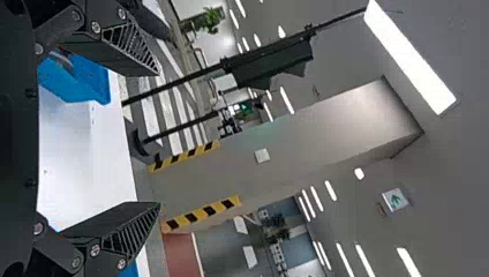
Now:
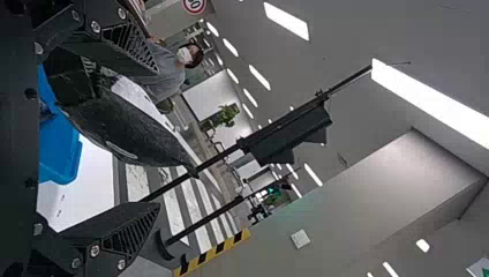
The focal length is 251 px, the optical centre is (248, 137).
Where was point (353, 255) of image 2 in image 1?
[301, 174]
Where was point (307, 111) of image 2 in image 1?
[292, 43]
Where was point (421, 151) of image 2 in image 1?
[382, 100]
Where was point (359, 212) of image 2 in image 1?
[315, 142]
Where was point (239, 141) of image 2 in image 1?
[222, 61]
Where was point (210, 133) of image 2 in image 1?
[191, 37]
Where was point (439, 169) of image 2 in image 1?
[391, 118]
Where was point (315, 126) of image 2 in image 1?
[296, 60]
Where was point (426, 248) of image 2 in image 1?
[361, 176]
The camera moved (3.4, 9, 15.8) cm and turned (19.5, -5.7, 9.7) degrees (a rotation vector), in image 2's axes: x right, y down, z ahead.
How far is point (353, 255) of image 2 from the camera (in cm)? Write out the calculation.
Match in image 1: (301, 174)
Lens distortion: small
Corrected for the turn = (301, 174) rotated by (-19.5, 5.7, -9.7) degrees = (350, 258)
Disparity in x = 350 - 353 = -3 px, too small to triangulate
Depth by eye: about 192.4 cm
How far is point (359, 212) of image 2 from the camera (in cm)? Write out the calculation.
Match in image 1: (315, 142)
Lens distortion: small
Corrected for the turn = (315, 142) rotated by (-19.5, 5.7, -9.7) degrees = (355, 218)
Disparity in y = 218 - 212 = 6 px, too small to triangulate
Depth by eye: about 211.0 cm
